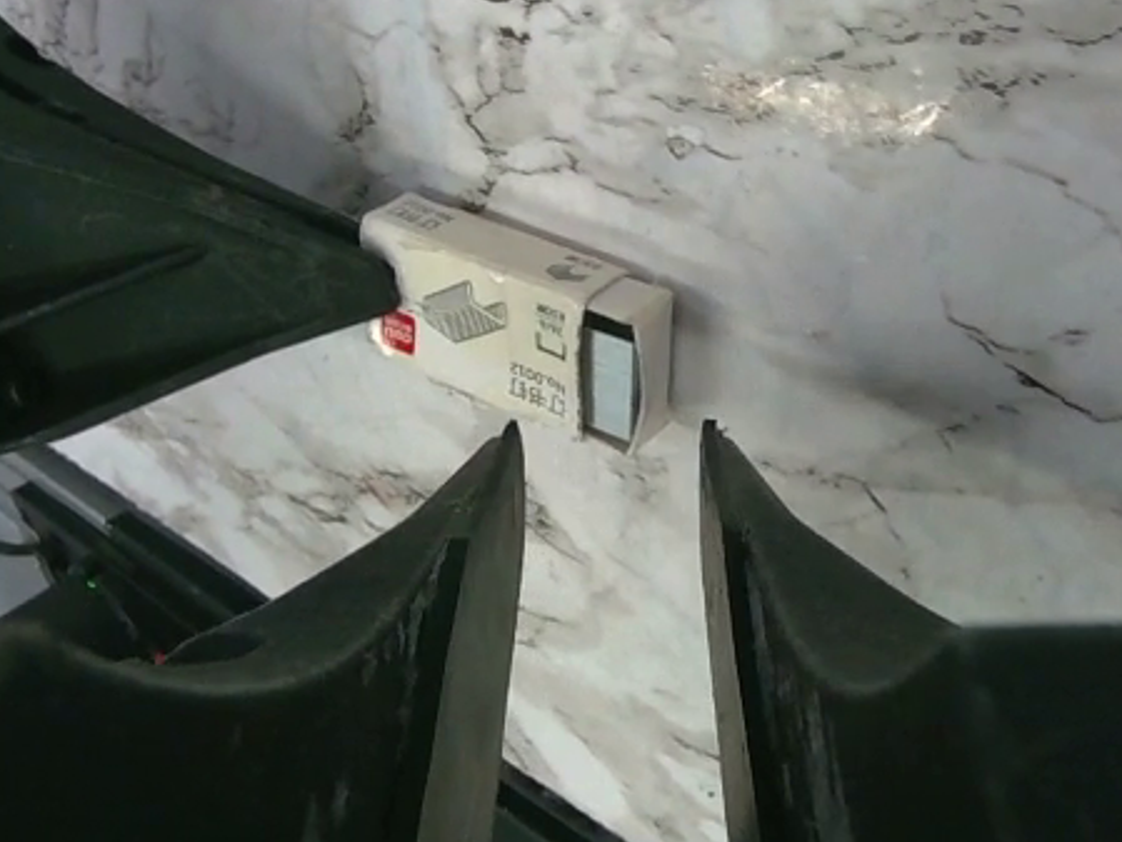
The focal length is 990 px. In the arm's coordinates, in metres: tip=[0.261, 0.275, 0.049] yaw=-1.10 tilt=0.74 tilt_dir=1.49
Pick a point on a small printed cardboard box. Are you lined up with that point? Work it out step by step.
Small printed cardboard box: pixel (513, 318)
Where the gripper would land if lowered vertically: (738, 363)
Offset right in the image ≈ -0.037 m
Offset up in the image ≈ 0.005 m
Image right, in the arm's axes = (cos(yaw), sin(yaw)) = (cos(-1.10), sin(-1.10)) = (0.454, -0.891)
Image up, in the arm's axes = (-sin(yaw), cos(yaw)) = (0.891, 0.454)
Move = offset right × image right + offset up × image up = -0.037 × (0.454, -0.891) + 0.005 × (0.891, 0.454) = (-0.012, 0.035) m
Target = tip + move = (0.261, 0.275) + (-0.012, 0.035) = (0.249, 0.310) m
Length of the move = √((-0.012)² + 0.035²) = 0.037 m
Lined up (within 0.02 m)? 0.037 ≥ 0.02, so no
